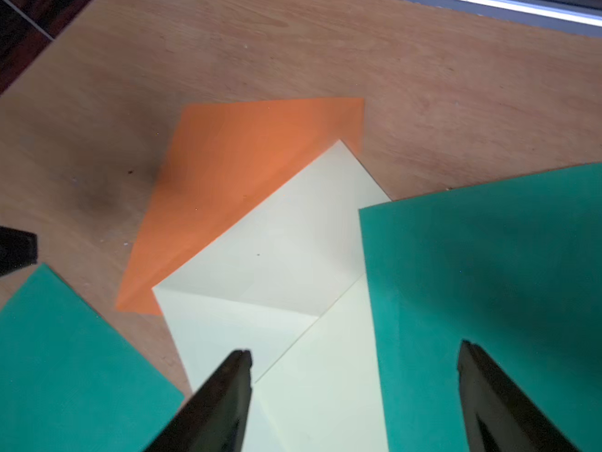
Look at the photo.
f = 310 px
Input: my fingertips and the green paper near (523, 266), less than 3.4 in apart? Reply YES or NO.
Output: NO.
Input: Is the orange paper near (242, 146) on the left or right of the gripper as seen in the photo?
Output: Left.
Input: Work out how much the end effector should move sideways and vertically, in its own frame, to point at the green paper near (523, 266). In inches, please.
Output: Right: 4.6 in, then down: 1.9 in.
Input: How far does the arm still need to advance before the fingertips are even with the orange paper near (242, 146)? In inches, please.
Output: 8.3 in.
